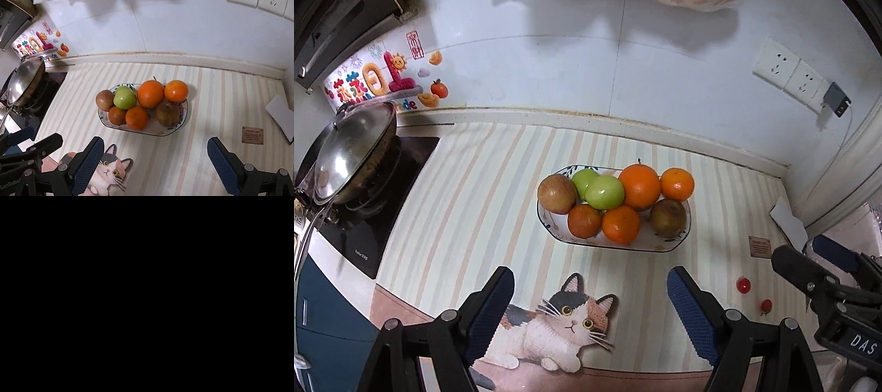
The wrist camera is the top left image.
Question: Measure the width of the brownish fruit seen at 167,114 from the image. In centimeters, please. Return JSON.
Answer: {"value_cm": 5.8}

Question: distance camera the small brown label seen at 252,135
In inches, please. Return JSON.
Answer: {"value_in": 12.2}

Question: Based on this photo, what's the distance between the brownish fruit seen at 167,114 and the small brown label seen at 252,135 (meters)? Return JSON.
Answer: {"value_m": 0.250}

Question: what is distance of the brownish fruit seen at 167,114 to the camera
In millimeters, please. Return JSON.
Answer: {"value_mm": 331}

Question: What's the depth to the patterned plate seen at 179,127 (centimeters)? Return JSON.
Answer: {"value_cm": 34.1}

